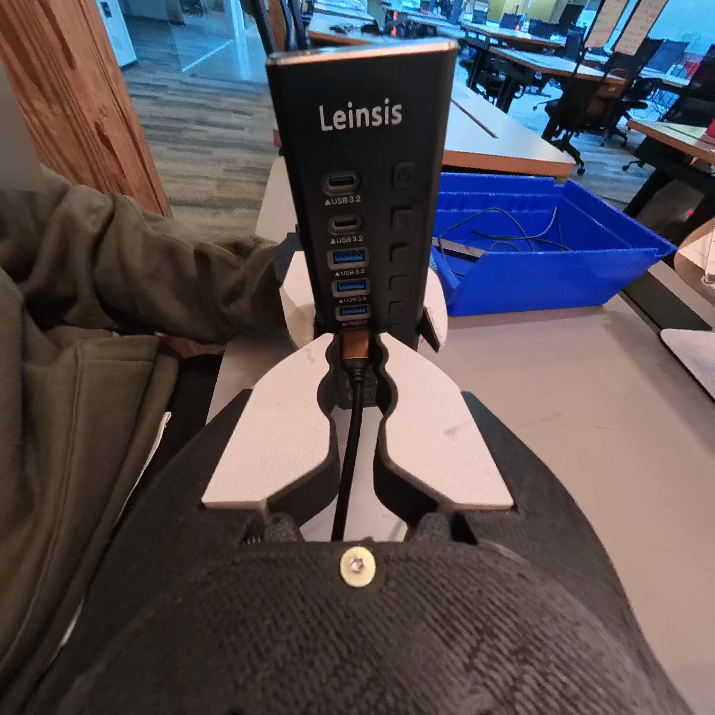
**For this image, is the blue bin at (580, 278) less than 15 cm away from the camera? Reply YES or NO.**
NO

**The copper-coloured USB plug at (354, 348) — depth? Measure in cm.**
about 14.0 cm

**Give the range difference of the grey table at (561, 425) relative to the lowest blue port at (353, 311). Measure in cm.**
about 17.7 cm

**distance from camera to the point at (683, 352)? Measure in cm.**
about 40.5 cm

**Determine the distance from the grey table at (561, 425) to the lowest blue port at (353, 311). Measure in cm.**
about 29.2 cm

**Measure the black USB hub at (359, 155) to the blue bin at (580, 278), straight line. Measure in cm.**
about 41.4 cm

